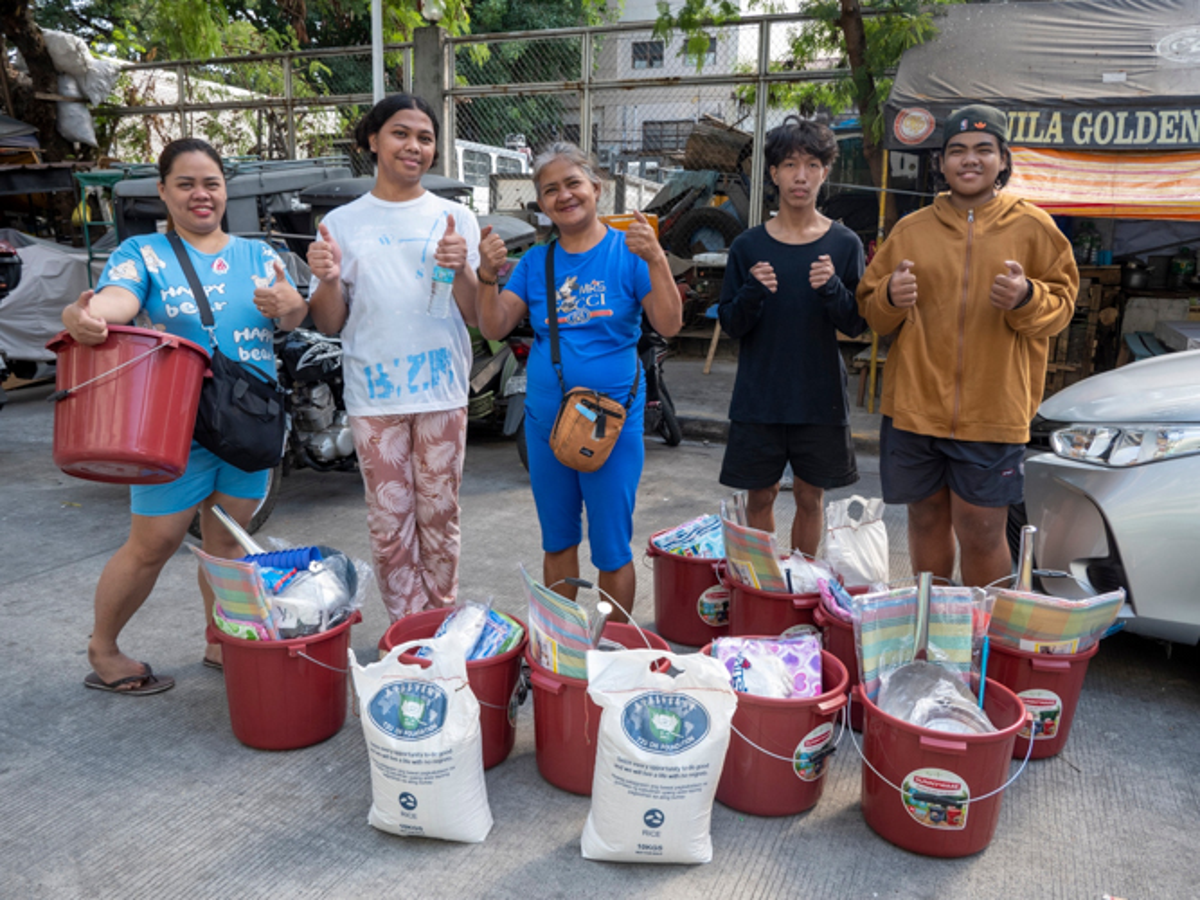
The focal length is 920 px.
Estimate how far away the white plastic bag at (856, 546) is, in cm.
321.5
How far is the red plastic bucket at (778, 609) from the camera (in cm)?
307.6
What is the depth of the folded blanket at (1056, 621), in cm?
263.1
